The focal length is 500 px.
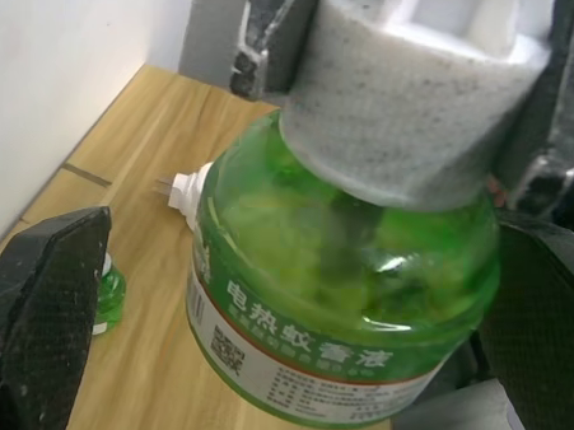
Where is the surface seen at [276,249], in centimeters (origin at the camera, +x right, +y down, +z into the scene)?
(-0.1, 0.4, 6.6)

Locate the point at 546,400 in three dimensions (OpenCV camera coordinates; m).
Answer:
(0.036, 0.026, 0.076)

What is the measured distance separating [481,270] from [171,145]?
0.444 meters

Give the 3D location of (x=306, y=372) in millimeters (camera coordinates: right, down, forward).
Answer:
(3, 23, 76)

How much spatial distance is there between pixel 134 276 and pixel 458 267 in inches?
12.65

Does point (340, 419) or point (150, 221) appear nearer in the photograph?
point (340, 419)

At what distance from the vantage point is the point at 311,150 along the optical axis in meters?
0.065

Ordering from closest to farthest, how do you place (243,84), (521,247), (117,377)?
1. (243,84)
2. (521,247)
3. (117,377)

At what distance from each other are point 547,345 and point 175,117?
496 mm

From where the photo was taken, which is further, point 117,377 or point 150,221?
point 150,221

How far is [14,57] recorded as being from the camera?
28.8 centimetres

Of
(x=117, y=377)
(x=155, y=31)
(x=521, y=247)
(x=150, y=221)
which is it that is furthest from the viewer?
(x=155, y=31)

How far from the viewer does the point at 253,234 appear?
2.63 inches

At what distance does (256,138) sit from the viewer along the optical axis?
7.6 cm

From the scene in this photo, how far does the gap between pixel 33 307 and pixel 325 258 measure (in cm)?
3.9

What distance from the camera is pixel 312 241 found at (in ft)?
0.221

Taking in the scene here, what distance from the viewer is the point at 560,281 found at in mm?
75

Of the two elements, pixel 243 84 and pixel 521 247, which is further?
pixel 521 247

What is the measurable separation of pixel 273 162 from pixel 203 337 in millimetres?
37

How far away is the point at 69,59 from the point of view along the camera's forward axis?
0.369 m

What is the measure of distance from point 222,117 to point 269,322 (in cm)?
50.9

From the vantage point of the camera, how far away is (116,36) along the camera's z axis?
1.515ft

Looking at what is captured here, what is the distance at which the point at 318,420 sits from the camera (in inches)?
3.31
